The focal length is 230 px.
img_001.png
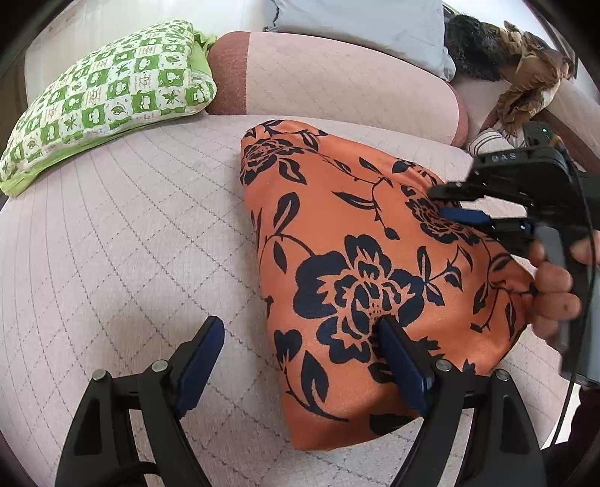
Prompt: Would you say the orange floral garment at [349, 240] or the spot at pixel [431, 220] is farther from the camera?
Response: spot at pixel [431, 220]

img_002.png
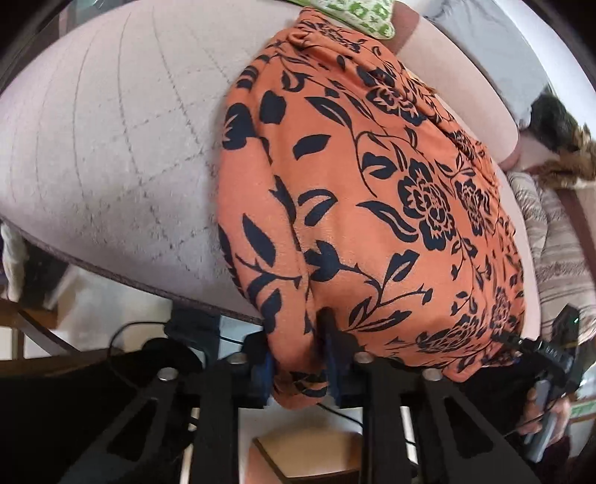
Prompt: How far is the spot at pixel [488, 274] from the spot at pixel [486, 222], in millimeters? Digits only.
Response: 75

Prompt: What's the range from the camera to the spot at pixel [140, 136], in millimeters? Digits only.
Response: 85

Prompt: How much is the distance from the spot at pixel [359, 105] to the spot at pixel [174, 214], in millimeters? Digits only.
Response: 149

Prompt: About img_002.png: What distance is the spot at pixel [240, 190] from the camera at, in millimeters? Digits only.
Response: 83

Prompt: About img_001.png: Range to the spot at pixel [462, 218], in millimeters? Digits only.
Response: 182

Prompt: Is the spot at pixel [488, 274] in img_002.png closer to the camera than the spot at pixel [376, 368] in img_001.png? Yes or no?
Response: No.

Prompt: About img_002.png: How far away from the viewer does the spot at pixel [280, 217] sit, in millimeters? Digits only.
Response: 85

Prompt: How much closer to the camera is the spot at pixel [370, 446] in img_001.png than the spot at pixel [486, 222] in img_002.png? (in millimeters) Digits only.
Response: 116

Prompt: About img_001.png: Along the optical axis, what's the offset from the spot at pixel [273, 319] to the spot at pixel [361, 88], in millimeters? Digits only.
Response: 321

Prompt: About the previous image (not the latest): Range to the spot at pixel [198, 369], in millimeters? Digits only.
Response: 78

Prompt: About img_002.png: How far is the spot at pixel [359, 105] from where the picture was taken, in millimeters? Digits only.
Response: 142

